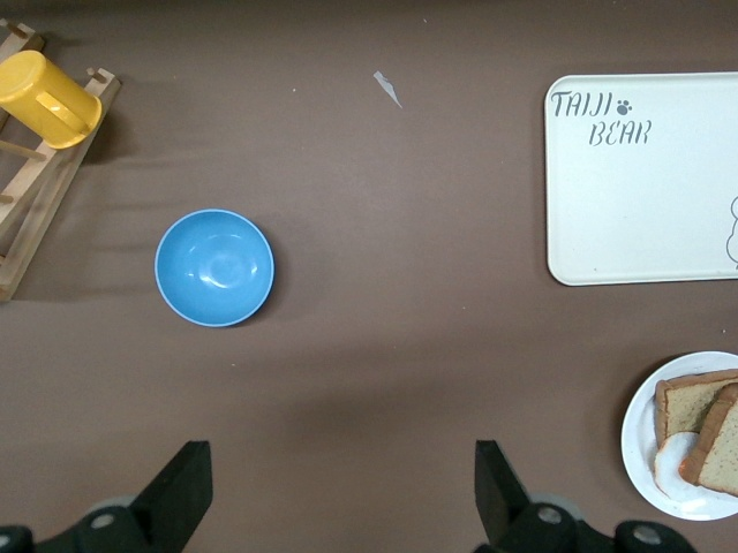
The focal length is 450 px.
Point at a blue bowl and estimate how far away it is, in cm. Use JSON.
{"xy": [215, 266], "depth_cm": 54.4}
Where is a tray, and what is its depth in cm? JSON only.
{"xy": [645, 180], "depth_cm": 57.0}
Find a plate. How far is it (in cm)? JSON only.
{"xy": [640, 444], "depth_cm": 56.8}
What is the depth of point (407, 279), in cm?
56.6
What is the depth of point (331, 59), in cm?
54.8
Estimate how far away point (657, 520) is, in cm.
59.7
